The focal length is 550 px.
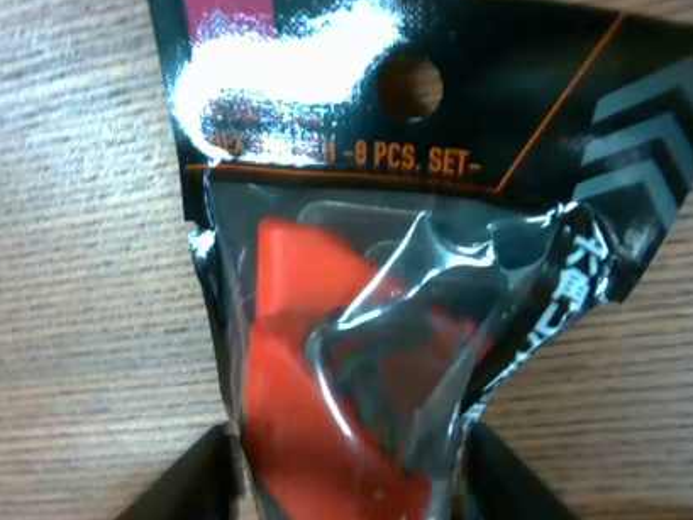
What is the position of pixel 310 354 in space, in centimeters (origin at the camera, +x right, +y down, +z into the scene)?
(-0.6, 1.5, 8.9)

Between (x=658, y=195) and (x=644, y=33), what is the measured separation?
26mm

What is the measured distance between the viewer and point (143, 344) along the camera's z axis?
113 mm

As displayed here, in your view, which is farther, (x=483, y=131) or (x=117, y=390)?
(x=117, y=390)

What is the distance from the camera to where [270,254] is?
0.306ft

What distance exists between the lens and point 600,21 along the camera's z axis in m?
0.084

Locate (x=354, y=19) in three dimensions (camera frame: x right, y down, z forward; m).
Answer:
(0.001, -0.039, 0.088)

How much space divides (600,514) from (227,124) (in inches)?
4.12

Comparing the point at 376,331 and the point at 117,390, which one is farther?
the point at 117,390

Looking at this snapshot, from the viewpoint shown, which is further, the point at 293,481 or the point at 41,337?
the point at 41,337

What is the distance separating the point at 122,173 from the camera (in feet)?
0.340

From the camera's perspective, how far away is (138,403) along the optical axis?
0.385ft

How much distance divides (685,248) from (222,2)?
0.290ft

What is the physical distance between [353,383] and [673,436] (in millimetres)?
65

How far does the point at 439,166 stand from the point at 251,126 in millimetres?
33

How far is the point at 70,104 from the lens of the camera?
0.101 meters

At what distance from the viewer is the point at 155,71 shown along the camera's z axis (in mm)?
98

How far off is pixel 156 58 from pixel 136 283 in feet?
0.141

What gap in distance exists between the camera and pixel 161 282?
0.109 meters

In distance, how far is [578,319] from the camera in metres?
0.097

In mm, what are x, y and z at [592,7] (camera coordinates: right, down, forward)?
(38, -39, 83)
